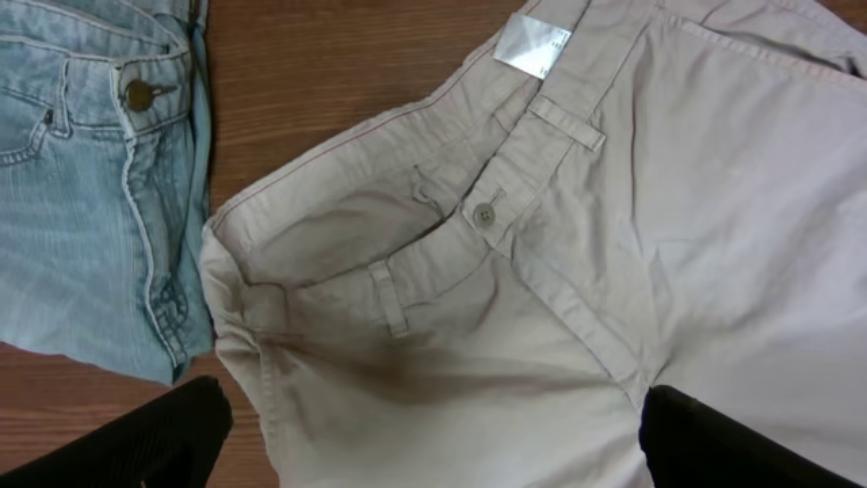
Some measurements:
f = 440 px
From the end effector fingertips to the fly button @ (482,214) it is 23.4 cm.
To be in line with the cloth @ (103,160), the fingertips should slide 19.8 cm left.
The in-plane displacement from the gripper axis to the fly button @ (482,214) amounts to 3.5 cm right and 4.9 cm down.
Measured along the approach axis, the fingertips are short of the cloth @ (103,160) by 18.5 cm.
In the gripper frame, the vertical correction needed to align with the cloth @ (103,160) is 0.3 cm up.
